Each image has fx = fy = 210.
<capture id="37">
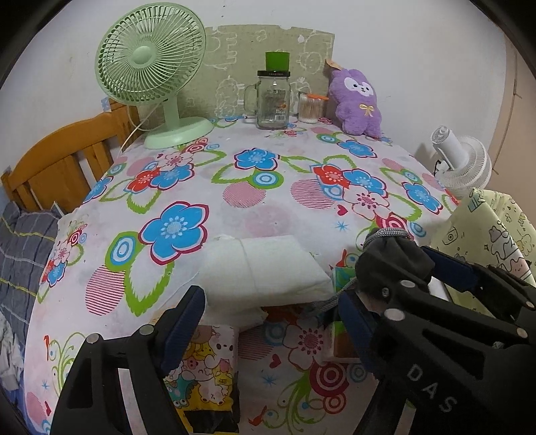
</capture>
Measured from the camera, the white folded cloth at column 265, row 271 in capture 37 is 13.6 cm away.
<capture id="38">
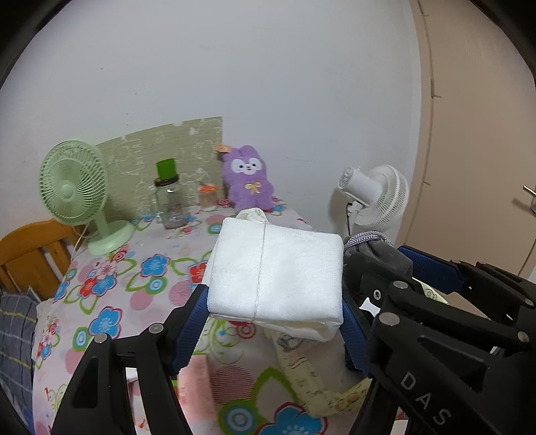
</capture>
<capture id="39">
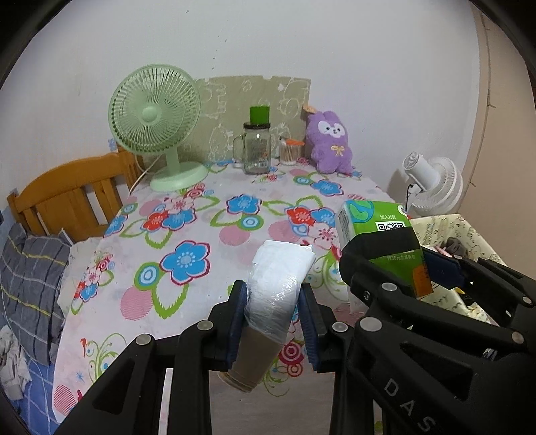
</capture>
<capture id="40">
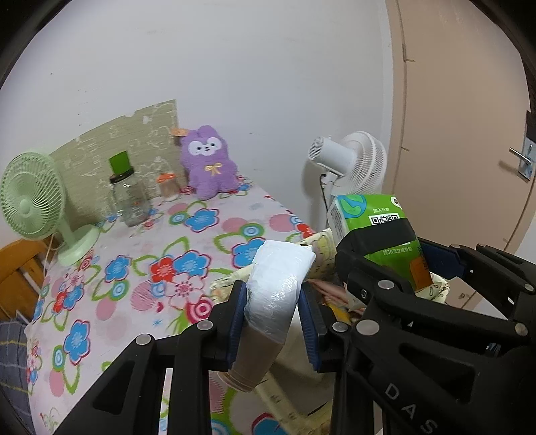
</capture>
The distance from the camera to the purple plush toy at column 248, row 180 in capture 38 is 57.9 cm.
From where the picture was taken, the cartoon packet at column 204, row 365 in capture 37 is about 9.6 cm away.
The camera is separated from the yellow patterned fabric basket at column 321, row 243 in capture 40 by 23.1 cm.
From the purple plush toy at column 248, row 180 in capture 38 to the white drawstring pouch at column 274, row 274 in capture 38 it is 50.4 cm.
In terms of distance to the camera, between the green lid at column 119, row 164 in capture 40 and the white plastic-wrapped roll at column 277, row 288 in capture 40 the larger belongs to the green lid.
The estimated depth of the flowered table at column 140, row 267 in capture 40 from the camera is 34.0 cm.
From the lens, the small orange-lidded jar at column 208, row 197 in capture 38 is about 59.9 cm away.
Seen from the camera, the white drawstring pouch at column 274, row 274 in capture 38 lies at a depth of 11.1 cm.
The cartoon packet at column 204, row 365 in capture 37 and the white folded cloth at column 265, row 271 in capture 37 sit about 7.2 cm from each other.
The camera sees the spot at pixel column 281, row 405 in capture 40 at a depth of 9.8 cm.
